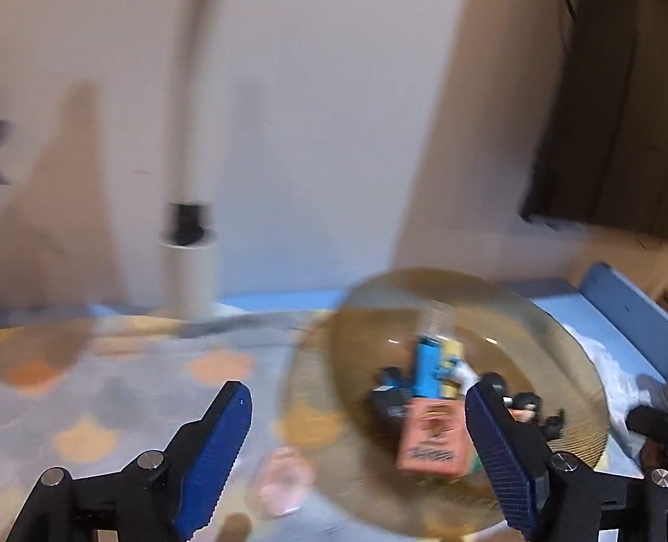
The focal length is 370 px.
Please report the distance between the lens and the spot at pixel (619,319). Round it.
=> Around 52cm.
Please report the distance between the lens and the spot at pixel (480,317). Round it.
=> Around 39cm.
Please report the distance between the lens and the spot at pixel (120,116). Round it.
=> Around 28cm.
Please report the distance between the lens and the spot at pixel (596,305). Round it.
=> Around 57cm.
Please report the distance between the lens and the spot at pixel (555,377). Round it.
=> Around 33cm.
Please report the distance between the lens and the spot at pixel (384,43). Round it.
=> Around 32cm.
